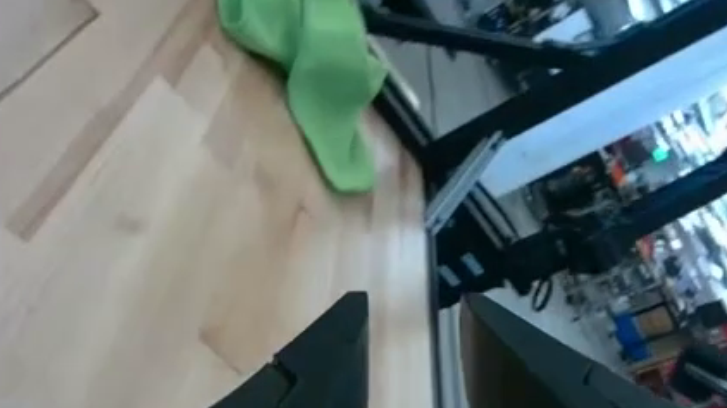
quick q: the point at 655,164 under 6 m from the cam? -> yes
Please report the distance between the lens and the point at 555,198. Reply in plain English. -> The distance between the lens and the point at 555,198 is 4.96 m.
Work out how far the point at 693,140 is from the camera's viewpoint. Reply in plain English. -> The camera sees the point at 693,140 at a depth of 4.42 m.
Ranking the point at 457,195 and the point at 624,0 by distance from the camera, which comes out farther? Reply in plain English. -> Of the point at 457,195 and the point at 624,0, the more distant from the viewpoint is the point at 624,0.
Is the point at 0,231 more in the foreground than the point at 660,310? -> yes
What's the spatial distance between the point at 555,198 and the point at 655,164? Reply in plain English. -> The real-world distance between the point at 555,198 and the point at 655,164 is approximately 0.84 m.
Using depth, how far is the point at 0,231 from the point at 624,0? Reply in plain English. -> Between the point at 0,231 and the point at 624,0, the distance is 4.71 m.
